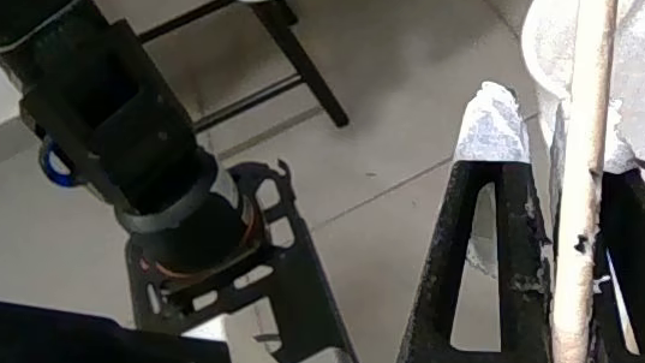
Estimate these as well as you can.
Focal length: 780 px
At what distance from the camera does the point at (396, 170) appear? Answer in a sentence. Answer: The point at (396, 170) appears at a camera distance of 132.6 centimeters.
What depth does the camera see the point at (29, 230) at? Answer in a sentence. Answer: The camera sees the point at (29, 230) at a depth of 160.6 centimeters.
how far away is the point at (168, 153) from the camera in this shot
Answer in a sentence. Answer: The depth of the point at (168, 153) is 57.4 centimeters.
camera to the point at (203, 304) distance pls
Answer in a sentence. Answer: The z-distance from the camera to the point at (203, 304) is 66.4 centimeters.
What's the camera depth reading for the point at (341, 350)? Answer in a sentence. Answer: Along the camera's viewing axis, the point at (341, 350) is 56.5 centimeters out.
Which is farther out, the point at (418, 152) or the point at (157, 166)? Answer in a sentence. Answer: Comparing the point at (157, 166) and the point at (418, 152), the more distant object is the point at (418, 152).
